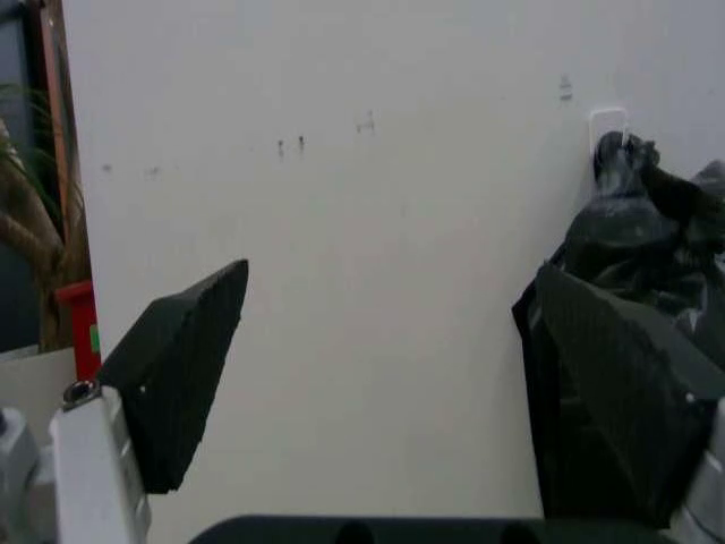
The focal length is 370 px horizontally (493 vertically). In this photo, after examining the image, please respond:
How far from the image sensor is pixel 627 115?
51.8 cm

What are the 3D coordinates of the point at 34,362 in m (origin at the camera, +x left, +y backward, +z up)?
(0.689, -0.777, -0.137)

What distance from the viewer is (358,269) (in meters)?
0.545

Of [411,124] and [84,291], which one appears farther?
[84,291]

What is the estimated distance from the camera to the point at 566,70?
0.523 metres

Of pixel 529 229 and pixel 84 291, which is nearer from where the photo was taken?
pixel 529 229

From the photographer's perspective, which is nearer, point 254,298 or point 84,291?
point 254,298

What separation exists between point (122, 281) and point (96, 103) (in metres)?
0.211

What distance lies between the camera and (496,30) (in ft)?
1.734

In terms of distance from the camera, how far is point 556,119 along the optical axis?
52.5 cm

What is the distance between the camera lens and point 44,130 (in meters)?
1.032

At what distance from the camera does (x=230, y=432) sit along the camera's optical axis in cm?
55.9

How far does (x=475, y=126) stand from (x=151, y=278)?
51.8cm

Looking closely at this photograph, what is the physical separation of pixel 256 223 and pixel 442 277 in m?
0.283

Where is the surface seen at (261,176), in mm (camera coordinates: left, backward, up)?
(147, -553, 112)

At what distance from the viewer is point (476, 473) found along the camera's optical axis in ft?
1.750

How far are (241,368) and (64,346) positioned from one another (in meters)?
0.604

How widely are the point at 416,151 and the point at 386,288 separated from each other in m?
0.157

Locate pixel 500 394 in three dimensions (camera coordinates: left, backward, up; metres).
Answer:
(-0.205, -0.531, -0.129)

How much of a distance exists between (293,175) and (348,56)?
15.4cm

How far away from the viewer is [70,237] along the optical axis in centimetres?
95.4
